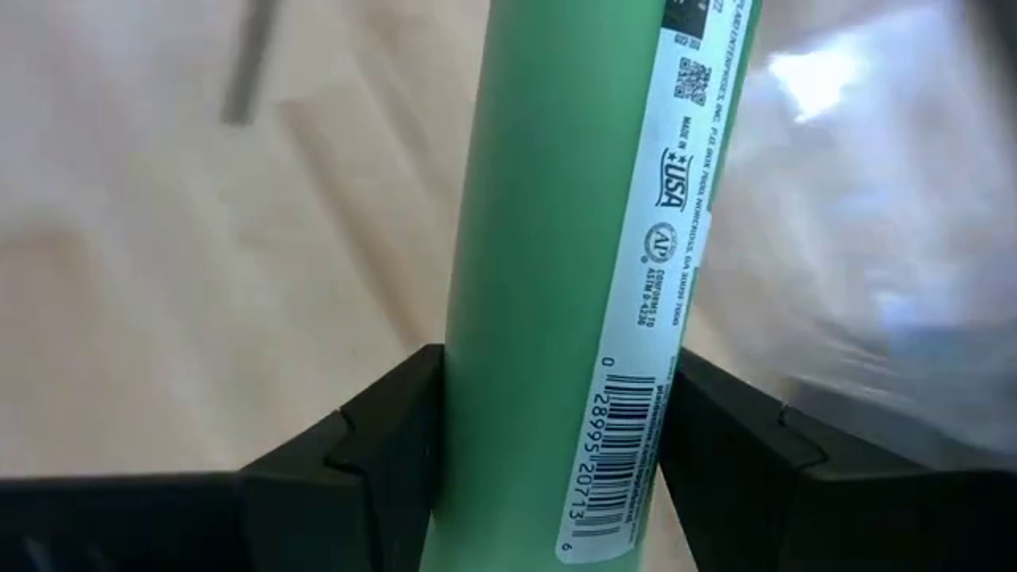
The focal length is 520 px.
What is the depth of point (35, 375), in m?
0.199
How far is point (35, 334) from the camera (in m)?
0.199
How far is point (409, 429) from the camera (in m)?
0.075
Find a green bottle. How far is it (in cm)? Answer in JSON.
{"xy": [606, 102], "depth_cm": 7.5}
